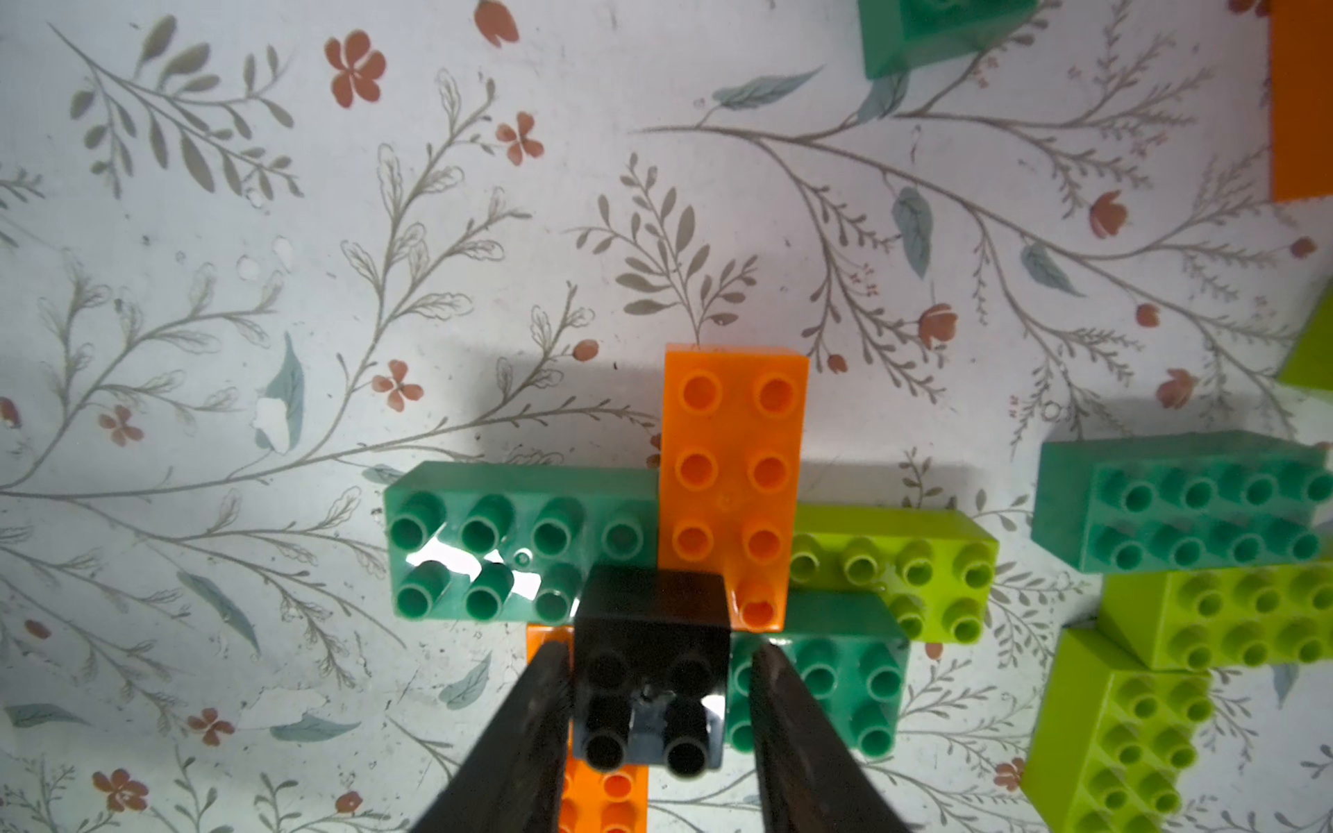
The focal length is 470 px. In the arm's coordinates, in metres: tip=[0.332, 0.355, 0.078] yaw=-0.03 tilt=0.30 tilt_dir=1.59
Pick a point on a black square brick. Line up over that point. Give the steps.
Black square brick: at (653, 693)
Where the gripper would land: (664, 673)
Error right in the image ≈ -0.002 m
Error up in the image ≈ -0.001 m
Image right, in the arm's axes = (cos(yaw), sin(yaw)) = (cos(-0.03), sin(-0.03)) = (1.000, -0.030)
Image up, in the arm's axes = (-sin(yaw), cos(yaw)) = (0.030, 1.000)
Move = error right * image right + error up * image up = -0.002 * (1.000, -0.030) + (-0.001) * (0.030, 1.000) = (-0.002, -0.001) m
Target = tip + move = (0.332, 0.355) + (-0.002, -0.001) = (0.330, 0.354) m
Length of the move = sqrt((-0.002)^2 + (-0.001)^2) = 0.002 m
Already lined up (within 0.02 m)? 0.002 < 0.02, so yes
